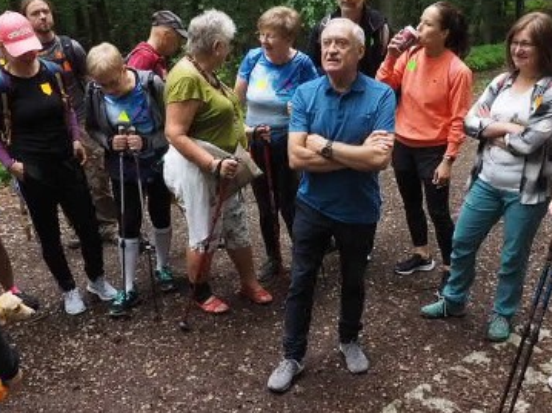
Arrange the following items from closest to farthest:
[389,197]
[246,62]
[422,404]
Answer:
[422,404] < [246,62] < [389,197]

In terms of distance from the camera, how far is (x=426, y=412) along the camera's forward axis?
3345mm

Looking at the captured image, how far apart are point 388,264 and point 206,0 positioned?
882 centimetres

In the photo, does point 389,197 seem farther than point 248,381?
Yes

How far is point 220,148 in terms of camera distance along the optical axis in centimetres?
415

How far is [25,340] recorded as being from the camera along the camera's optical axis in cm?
440

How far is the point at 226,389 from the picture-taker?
3695 millimetres

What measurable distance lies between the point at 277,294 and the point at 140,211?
136 centimetres

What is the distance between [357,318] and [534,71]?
192 cm

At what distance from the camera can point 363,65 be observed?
5000mm

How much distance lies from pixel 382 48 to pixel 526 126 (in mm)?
1845

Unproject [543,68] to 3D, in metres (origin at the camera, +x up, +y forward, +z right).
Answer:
(0.85, 3.50, 1.65)

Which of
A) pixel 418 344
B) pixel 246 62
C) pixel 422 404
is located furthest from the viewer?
pixel 246 62

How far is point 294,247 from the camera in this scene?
11.7ft

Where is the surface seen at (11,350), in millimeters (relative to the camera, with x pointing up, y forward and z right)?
(-683, 2658, -1240)

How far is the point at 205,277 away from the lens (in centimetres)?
454

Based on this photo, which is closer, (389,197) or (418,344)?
(418,344)

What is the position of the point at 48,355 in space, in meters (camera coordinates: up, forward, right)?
(-1.12, 4.20, -1.69)

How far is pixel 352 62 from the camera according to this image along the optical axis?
10.6 feet

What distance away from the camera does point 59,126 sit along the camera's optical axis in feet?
14.3

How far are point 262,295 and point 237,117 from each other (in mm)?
1483

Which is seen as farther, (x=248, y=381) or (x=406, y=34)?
(x=406, y=34)

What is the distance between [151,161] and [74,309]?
1.38 m
